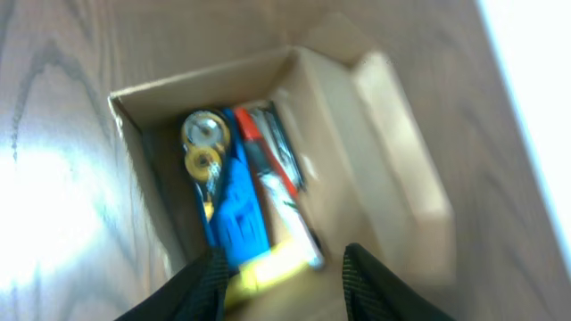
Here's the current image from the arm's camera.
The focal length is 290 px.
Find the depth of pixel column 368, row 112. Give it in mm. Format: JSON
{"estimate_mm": 328}

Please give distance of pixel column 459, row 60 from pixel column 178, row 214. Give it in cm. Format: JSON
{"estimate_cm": 41.5}

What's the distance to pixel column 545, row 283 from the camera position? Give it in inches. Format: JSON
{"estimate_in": 15.2}

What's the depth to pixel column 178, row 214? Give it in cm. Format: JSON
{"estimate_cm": 26.9}

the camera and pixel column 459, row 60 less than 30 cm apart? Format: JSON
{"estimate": false}

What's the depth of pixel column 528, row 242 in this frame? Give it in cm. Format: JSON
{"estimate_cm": 38.8}

